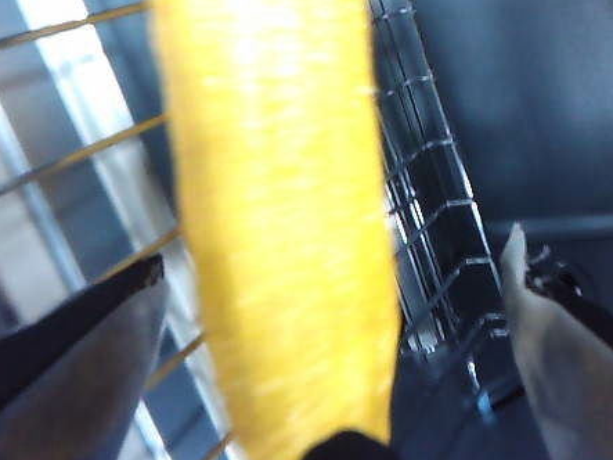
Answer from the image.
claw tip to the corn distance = 2.7 cm.
